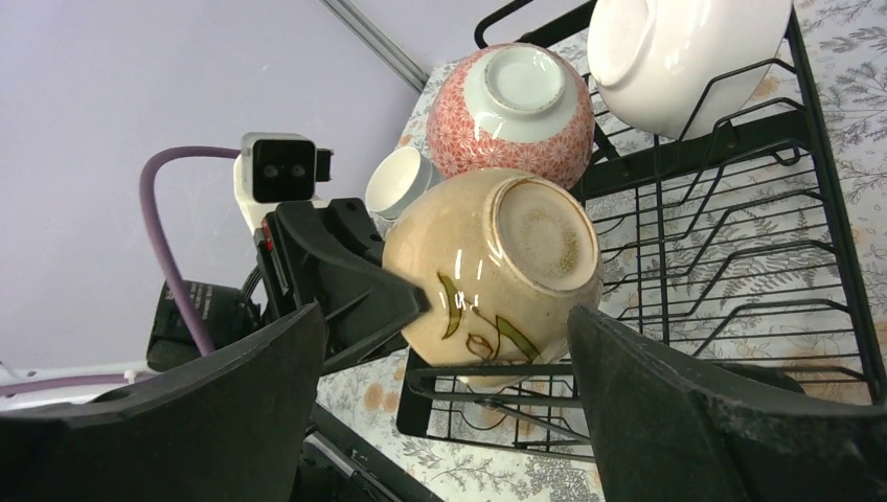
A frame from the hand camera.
How far ahead of your fingertips is the white bowl at pixel column 666, row 44, counting only the way the gripper faces?
Options: 623 mm | 285 mm | 60 mm | 131 mm
-> 131 mm
Is it a move to the right to line the TCP up with the white bowl at pixel column 666, row 44?
Options: No | Yes
-> Yes
Which is closer to the gripper's fingertips, the pink-patterned bowl at pixel column 509, row 117 or the wider pale bowl at pixel column 491, row 243?
Options: the pink-patterned bowl | the wider pale bowl
-> the wider pale bowl
